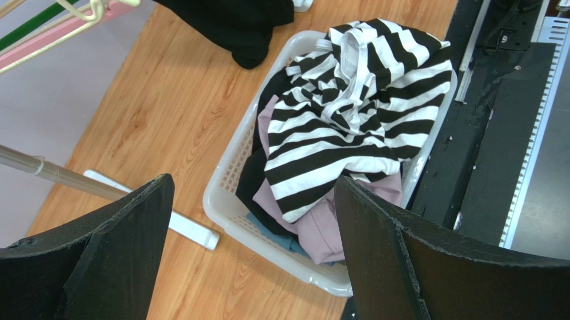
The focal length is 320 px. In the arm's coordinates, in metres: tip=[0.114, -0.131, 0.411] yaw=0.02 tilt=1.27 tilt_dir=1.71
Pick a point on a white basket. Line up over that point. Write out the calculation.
White basket: pixel (225, 209)
Where the gripper would land: (350, 247)
Gap right in the picture ~ -0.177 m
Gap up in the picture ~ 0.054 m
Picture right, in the arm's axes = (cos(yaw), sin(yaw)) = (cos(0.02), sin(0.02)) = (1.000, 0.020)
Picture up, in the arm's axes = (-sin(yaw), cos(yaw)) = (-0.020, 1.000)
Move = gap right * picture right + gap up * picture up = -0.177 * (1.000, 0.020) + 0.054 * (-0.020, 1.000) = (-0.178, 0.050) m
Goal = tip + move = (0.114, -0.131) + (-0.178, 0.050) = (-0.064, -0.081) m
Distance to move = sqrt((-0.178)**2 + 0.050**2) = 0.185 m
Lined up already (within 0.02 m)? 0.185 >= 0.02, so no
